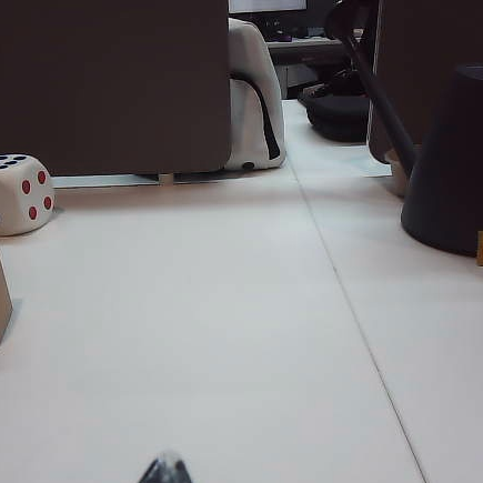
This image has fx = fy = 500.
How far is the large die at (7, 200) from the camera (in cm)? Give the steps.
True size ≈ 10.1 cm
Opposite edges: (7, 154), (7, 234)
Apparent size = 234 − 154 = 80 px
Depth = focal length × true size / apparent size = 500 × 10.1 / 80 = 63.1 cm
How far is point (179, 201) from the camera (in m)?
0.71
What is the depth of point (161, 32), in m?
0.67
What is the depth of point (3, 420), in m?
0.34
